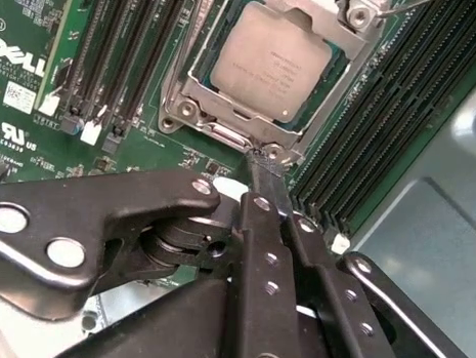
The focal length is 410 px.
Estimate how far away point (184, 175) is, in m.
0.12
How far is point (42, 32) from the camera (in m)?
0.17
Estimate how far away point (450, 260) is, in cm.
16.3
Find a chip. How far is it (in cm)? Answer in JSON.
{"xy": [269, 67], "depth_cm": 17.5}
